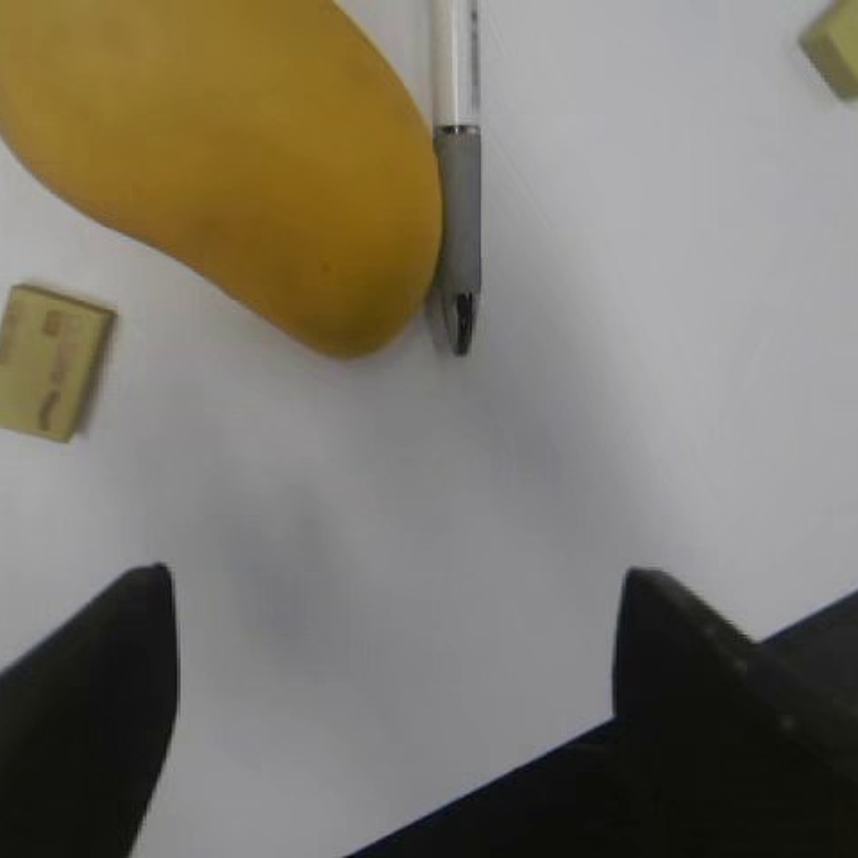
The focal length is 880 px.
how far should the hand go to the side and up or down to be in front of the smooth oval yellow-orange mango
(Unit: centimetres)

Left 2.6 centimeters / up 6.0 centimeters

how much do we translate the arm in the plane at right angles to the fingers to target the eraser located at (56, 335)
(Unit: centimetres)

Left 7.4 centimeters / up 1.5 centimeters

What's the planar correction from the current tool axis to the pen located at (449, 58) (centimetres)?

Right 1.4 centimeters / up 7.3 centimeters

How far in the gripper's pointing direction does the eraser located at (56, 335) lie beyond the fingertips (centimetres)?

8.6 centimeters

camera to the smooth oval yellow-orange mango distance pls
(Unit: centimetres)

15.6 centimeters

